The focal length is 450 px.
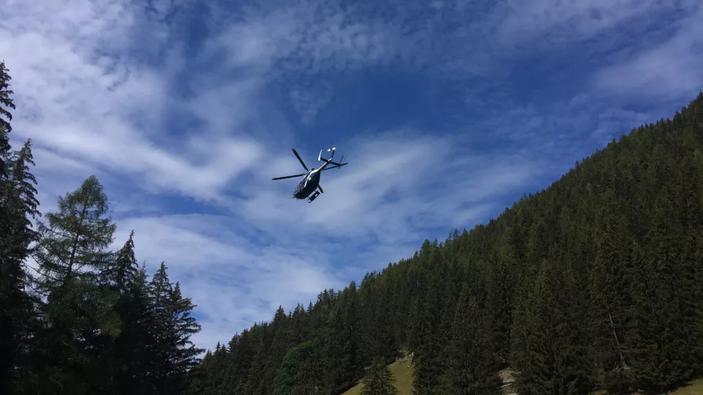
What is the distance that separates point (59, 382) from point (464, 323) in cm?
4365

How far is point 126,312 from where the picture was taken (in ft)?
105

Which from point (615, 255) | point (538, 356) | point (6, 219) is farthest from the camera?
point (615, 255)

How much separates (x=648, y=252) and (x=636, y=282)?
570 inches

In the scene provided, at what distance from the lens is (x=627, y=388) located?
48844 millimetres

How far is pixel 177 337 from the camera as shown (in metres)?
42.3

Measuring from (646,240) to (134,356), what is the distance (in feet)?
272

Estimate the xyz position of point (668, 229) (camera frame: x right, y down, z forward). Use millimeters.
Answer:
(54129, 5462, 76312)

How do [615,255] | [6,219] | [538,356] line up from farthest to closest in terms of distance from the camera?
[615,255]
[538,356]
[6,219]

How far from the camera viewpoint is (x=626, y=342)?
5075 cm

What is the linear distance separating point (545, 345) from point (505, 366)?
71.5 feet

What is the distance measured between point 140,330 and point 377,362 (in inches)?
1193

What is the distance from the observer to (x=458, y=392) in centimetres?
4966

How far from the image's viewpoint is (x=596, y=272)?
60.3 m

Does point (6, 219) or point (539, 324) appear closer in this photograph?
point (6, 219)

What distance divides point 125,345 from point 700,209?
88710 mm

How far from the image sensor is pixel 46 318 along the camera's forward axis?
24.7 m

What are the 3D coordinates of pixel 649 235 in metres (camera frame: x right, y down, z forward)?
(52.18, 6.60, 78.25)

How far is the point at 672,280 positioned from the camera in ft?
184

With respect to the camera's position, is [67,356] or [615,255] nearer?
[67,356]

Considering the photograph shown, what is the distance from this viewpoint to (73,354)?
84.0 ft

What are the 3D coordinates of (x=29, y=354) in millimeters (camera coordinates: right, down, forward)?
(-17228, 8419, 23906)
